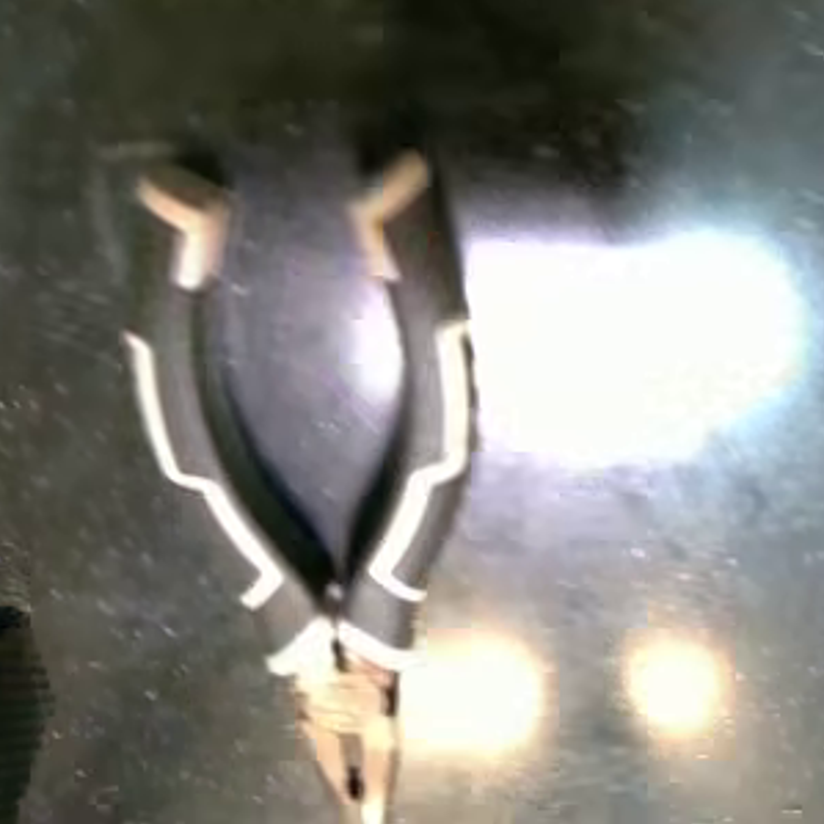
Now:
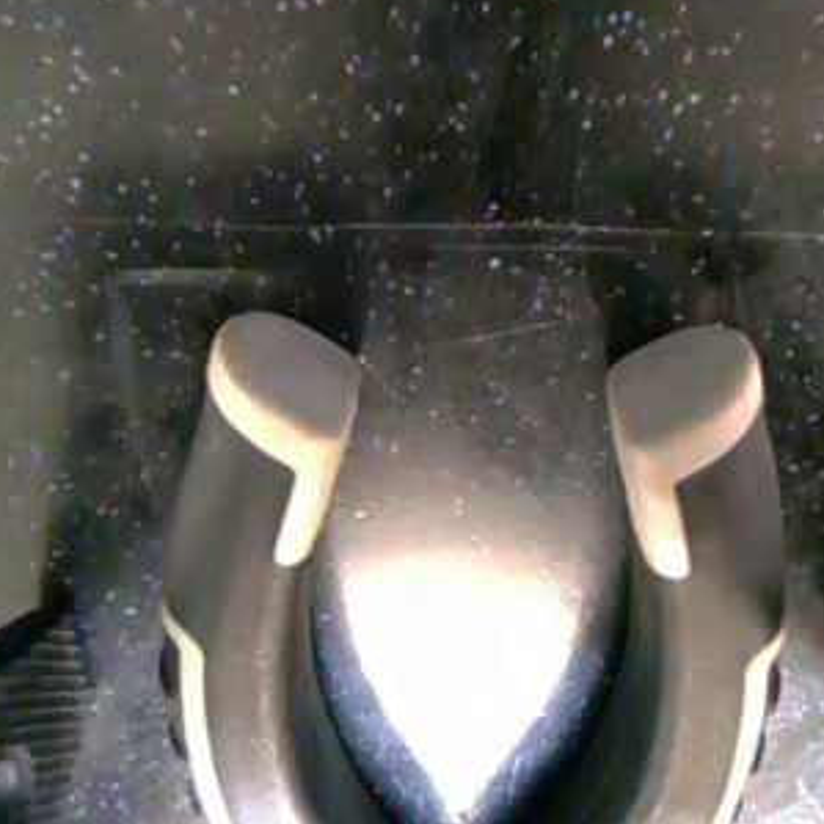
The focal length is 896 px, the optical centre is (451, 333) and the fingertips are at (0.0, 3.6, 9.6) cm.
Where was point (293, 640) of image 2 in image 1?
[199, 338]
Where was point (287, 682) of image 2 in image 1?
[196, 362]
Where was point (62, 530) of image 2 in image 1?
[72, 313]
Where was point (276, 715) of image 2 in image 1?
[190, 381]
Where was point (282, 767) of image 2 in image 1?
[195, 410]
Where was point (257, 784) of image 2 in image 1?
[184, 426]
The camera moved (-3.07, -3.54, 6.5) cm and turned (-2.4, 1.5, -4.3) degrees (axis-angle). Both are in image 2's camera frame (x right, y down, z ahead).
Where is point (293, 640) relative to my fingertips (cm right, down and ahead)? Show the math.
Same point in image 1: (199, 338)
Lens distortion: small
With the camera's turn undone = (199, 338) rotated by (2.4, -1.5, 4.3) degrees = (175, 280)
Disparity in y = 280 - 640 = -360 px
Pixels from centre = 280 - 333 = -53 px
Depth = (focal length * move down - pixels from centre * move ahead) / disparity = (896 * (-3.54) - (-53) * 6.5) / (-360) = (-3171.84 - (-344.5)) / (-360) = -2827.34 / (-360) = 7.9 cm
Right of the camera = (x - centre x) * depth / focal length = (293 - 451) * 7.9 / 896 = -1.4 cm
Down from the camera = (y - centre y) * depth / focal length = (640 - 333) * 7.9 / 896 = 2.7 cm
Offset = (right, down, depth) - fingertips = (-1.4, 2.7, 7.9) - (0.0, 3.6, 9.6) = (-1.4, -0.9, -1.7) cm
Is that point where the fingertips would close? maybe
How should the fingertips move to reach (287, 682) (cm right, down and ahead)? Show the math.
Same point in image 1: (196, 362)
Lens distortion: small
With the camera's turn undone = (196, 362) rotated by (2.4, -1.5, 4.3) degrees = (170, 304)
Disparity in y = 304 - 682 = -378 px
Pixels from centre = 304 - 333 = -29 px
Depth = (focal length * move down - pixels from centre * move ahead) / disparity = (896 * (-3.54) - (-29) * 6.5) / (-378) = (-3171.84 - (-188.5)) / (-378) = -2983.34 / (-378) = 7.9 cm
Right of the camera = (x - centre x) * depth / focal length = (287 - 451) * 7.9 / 896 = -1.4 cm
Down from the camera = (y - centre y) * depth / focal length = (682 - 333) * 7.9 / 896 = 3.1 cm
Offset = (right, down, depth) - fingertips = (-1.4, 3.1, 7.9) - (0.0, 3.6, 9.6) = (-1.4, -0.5, -1.7) cm
Is that point where the fingertips would close? maybe
